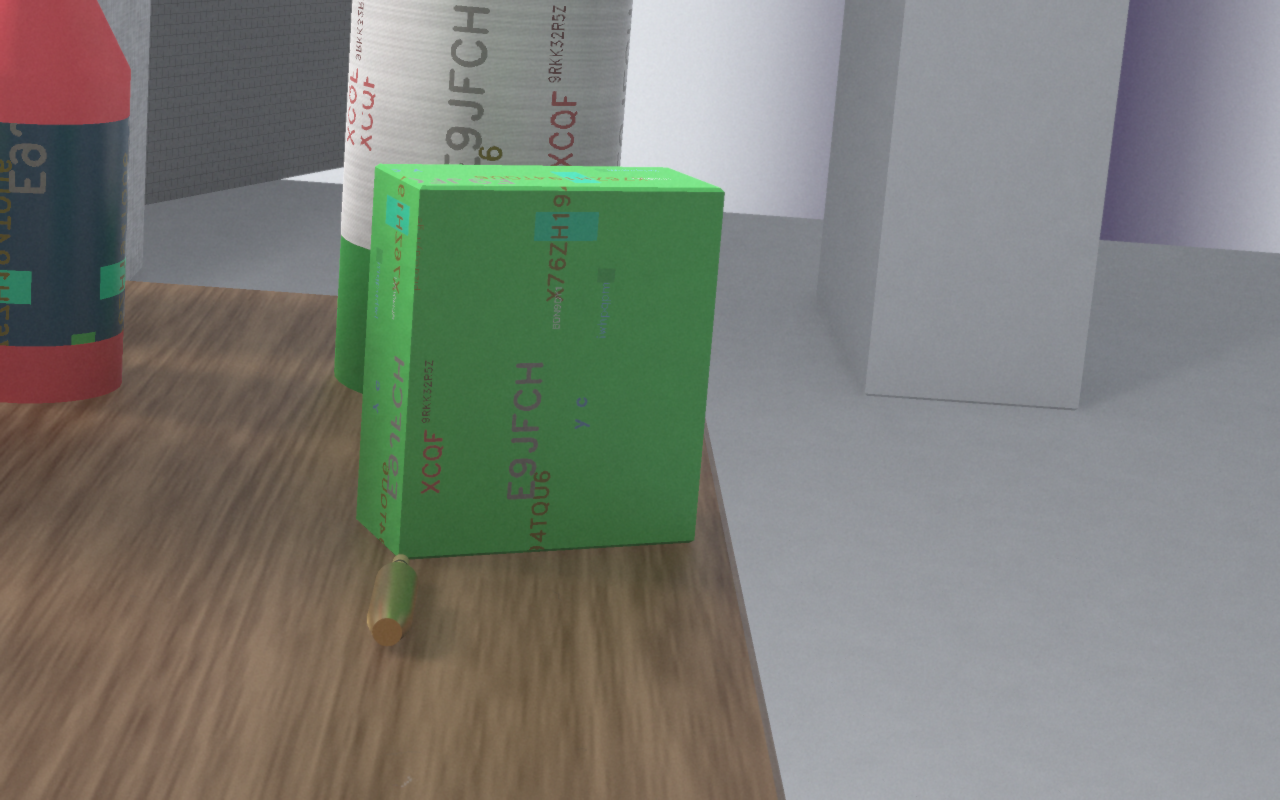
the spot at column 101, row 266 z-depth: 62.7 centimeters
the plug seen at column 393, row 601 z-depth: 46.8 centimeters
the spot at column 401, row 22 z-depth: 63.3 centimeters
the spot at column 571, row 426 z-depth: 53.0 centimeters
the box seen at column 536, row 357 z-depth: 52.2 centimeters
